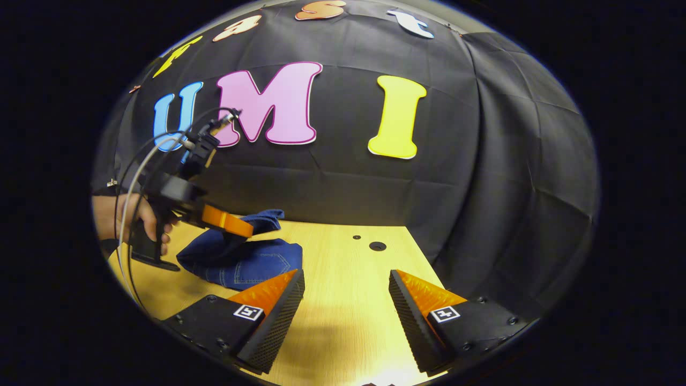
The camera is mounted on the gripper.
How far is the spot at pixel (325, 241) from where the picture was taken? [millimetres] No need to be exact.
approx. 503 mm
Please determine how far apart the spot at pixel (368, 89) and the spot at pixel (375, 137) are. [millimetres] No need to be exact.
approx. 174 mm
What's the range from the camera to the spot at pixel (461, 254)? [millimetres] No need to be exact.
approx. 568 mm
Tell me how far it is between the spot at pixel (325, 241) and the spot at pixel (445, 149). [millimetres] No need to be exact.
approx. 540 mm
